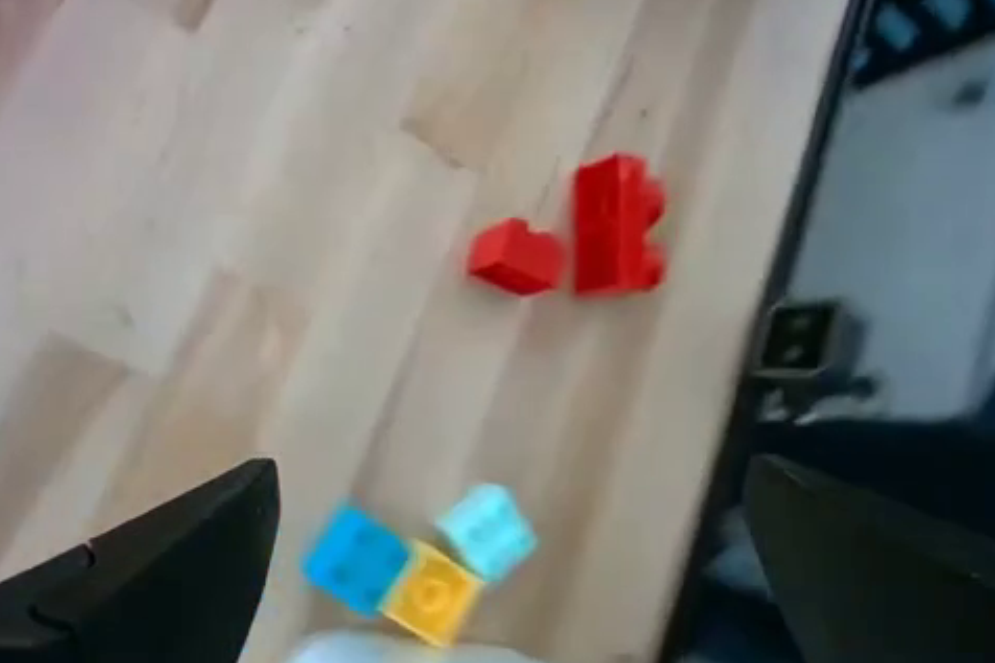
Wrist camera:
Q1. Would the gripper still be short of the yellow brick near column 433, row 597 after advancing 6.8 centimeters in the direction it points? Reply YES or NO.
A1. YES.

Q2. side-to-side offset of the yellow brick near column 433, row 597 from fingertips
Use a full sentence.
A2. Measured sideways from the fingers, the position of the yellow brick near column 433, row 597 is 2.0 centimeters left.

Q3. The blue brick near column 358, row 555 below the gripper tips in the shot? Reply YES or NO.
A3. YES.

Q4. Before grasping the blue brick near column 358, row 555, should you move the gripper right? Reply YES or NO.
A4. NO.

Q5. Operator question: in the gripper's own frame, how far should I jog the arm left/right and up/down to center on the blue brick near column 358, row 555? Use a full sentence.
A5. Aligning the claw with the blue brick near column 358, row 555 in the end effector's frame takes 4.9 centimeters left and 10.6 centimeters down.

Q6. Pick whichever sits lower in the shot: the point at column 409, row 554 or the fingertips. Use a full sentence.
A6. In the shot, the point at column 409, row 554 appears lower than the fingertips.

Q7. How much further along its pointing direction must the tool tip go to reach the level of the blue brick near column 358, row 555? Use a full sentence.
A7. Counting only the direction the gripper points, the blue brick near column 358, row 555 is ahead of the jaw tips by 12.9 centimeters.

